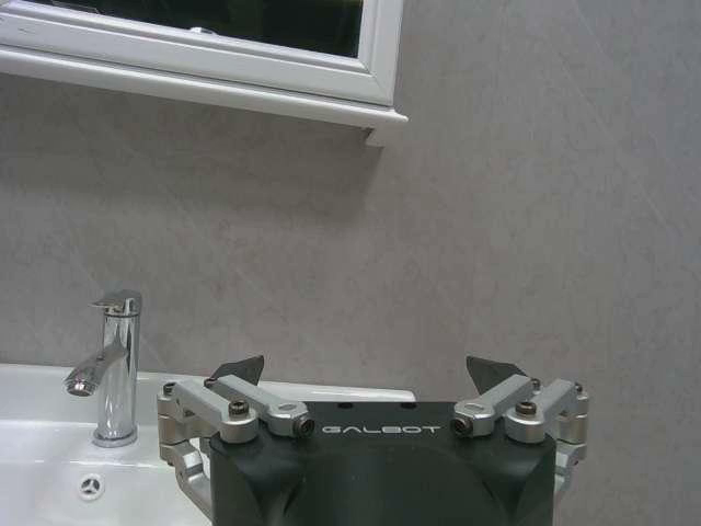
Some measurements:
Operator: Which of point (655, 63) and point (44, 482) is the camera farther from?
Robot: point (655, 63)
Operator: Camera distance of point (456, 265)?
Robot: ~66.5 centimetres
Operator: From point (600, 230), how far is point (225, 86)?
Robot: ~61.3 centimetres
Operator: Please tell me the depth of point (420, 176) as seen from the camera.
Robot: ~65.0 centimetres
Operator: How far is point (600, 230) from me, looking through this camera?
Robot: ~69.5 centimetres
